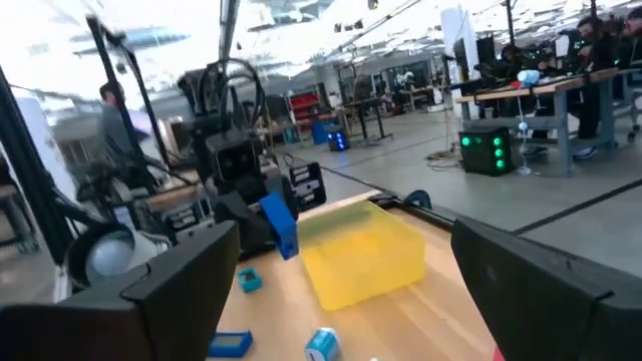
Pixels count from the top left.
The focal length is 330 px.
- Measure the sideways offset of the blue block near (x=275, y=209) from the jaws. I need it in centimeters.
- left by 5.0cm
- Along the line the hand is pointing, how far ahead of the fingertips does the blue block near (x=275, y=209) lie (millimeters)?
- approximately 166mm
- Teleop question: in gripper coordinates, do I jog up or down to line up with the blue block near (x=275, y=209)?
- down
